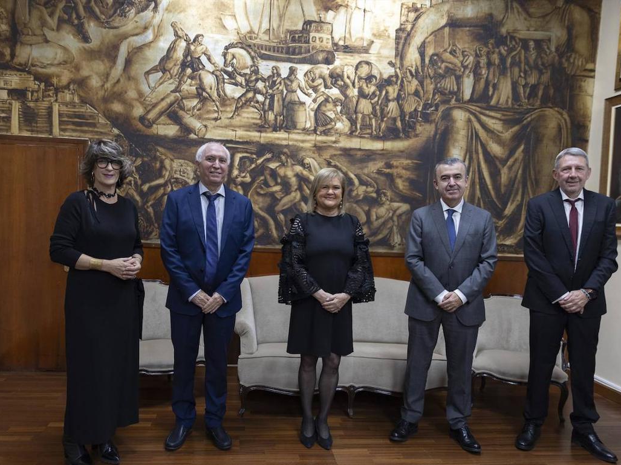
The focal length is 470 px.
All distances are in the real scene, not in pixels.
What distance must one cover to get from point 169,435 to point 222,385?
54 centimetres

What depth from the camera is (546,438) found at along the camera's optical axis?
378 cm

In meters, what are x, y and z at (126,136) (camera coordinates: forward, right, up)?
(4.92, -1.98, 1.03)

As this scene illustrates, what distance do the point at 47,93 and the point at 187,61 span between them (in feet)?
4.94

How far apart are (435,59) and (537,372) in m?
3.48

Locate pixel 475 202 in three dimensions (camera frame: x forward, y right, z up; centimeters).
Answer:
(546, 190, 35)

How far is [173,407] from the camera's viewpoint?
327 centimetres

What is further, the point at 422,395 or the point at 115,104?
the point at 115,104

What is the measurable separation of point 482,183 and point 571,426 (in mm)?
2627

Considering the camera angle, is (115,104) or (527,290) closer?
(527,290)

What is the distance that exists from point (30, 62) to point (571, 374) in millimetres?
5742

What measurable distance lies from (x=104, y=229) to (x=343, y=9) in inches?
148

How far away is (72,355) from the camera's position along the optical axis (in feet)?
9.24

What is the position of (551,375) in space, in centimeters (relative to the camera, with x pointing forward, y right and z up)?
(359, 181, -108)

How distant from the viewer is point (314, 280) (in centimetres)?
326

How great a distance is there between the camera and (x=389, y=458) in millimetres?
3330

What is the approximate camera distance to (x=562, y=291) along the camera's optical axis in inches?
137

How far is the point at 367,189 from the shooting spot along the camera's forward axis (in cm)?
531

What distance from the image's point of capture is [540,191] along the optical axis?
5.52 m

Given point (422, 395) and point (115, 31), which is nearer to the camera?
point (422, 395)

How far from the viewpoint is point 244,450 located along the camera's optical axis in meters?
3.32
